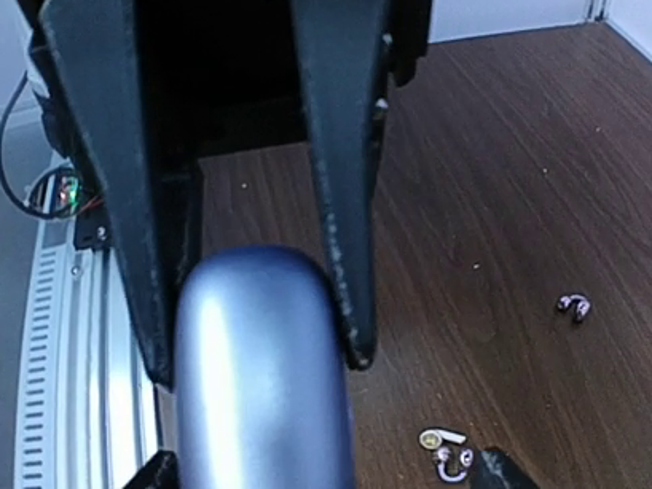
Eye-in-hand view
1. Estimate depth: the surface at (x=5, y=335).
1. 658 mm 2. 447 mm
2
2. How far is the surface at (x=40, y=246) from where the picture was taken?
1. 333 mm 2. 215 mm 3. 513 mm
3
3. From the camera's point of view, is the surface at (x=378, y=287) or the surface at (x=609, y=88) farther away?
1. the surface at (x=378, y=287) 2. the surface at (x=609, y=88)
2
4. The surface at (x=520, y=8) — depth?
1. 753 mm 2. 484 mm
1
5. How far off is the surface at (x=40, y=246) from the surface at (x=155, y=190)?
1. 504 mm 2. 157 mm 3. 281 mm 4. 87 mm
1
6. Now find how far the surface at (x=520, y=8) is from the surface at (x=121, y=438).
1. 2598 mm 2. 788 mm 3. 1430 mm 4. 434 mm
2
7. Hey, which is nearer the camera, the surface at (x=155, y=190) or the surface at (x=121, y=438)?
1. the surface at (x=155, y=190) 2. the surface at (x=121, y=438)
1
